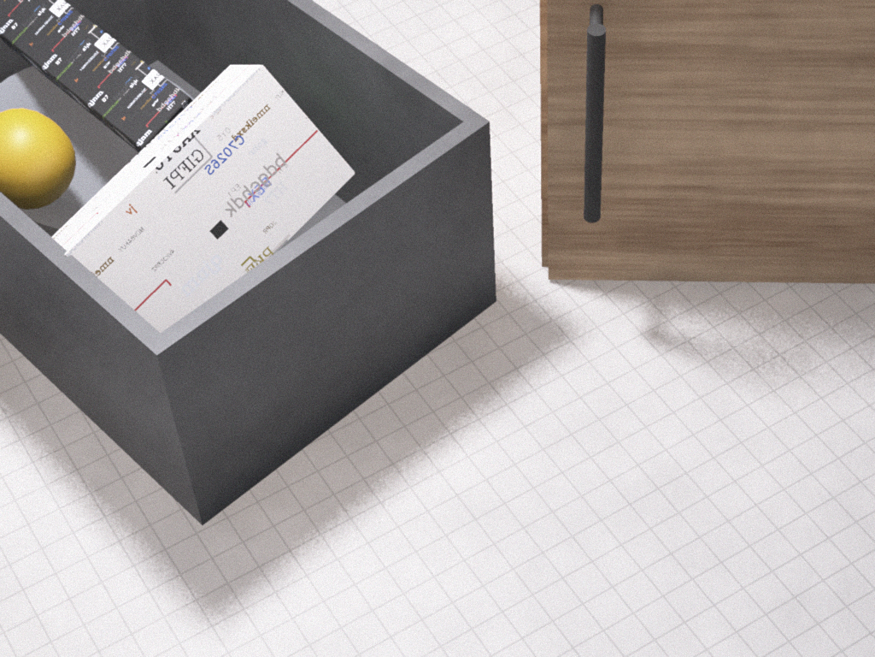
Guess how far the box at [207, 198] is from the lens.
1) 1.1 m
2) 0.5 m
1)
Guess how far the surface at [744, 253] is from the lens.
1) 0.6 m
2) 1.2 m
2)
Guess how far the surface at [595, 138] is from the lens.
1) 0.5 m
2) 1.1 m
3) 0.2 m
2)
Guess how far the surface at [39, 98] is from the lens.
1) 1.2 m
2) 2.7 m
1)
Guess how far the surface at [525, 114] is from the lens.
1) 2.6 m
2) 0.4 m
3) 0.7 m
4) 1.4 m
4)
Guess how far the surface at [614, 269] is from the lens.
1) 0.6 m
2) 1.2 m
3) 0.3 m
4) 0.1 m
2)
